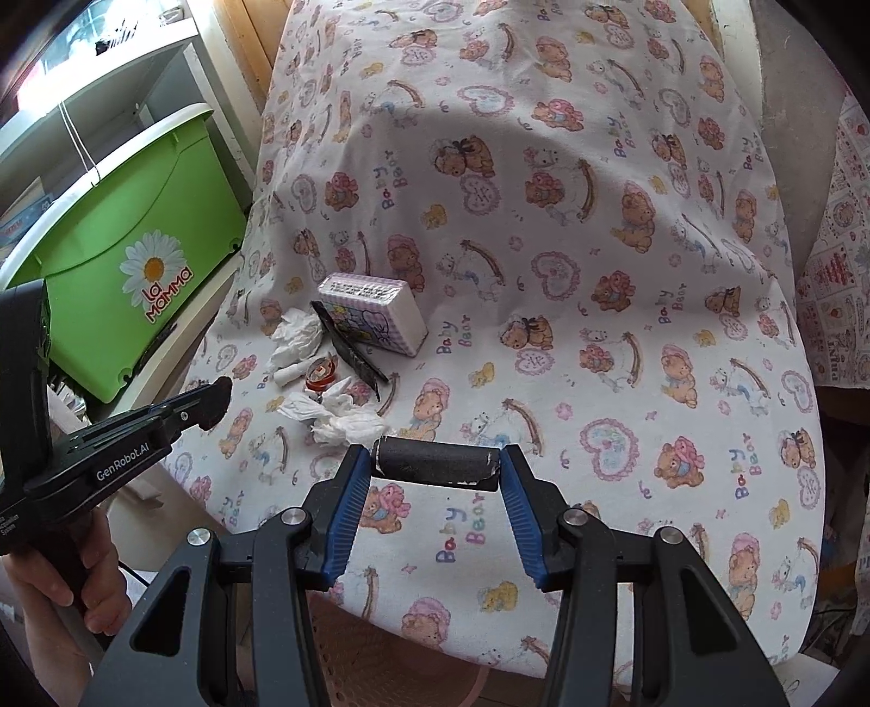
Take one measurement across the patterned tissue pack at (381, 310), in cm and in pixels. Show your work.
Physical span ≈ 8.2 cm
Opposite edges: (318, 293), (425, 323)
Span in the image = √((425 − 318)² + (323 − 293)²) = 111 px
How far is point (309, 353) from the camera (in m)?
0.27
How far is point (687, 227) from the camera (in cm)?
15.6
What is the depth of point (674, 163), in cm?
16.2
